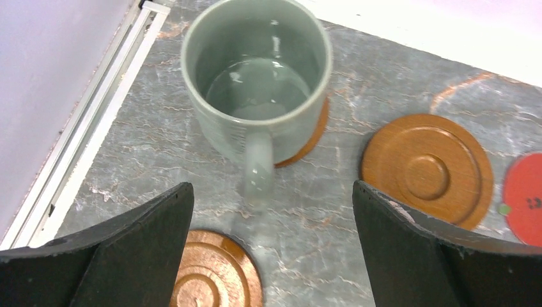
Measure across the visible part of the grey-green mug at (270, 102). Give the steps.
Actual size ~ 7.6 cm
Edge pixels: (192, 102), (323, 102)
Apparent size = 323 - 192 = 131 px
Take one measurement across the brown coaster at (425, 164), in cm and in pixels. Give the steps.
Actual size ~ 10.7 cm
Edge pixels: (374, 136), (492, 192)
Apparent size = sqrt((492 - 374)**2 + (192 - 136)**2) = 131 px
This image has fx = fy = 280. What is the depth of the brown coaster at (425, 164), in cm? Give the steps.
Depth = focal length * actual size / apparent size = 280 * 10.7 / 131 = 22.9 cm
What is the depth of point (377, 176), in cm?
23.4
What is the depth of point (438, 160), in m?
0.24
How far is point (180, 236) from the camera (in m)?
0.13
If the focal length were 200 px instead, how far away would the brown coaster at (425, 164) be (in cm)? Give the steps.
Depth = focal length * actual size / apparent size = 200 * 10.7 / 131 = 16.3 cm
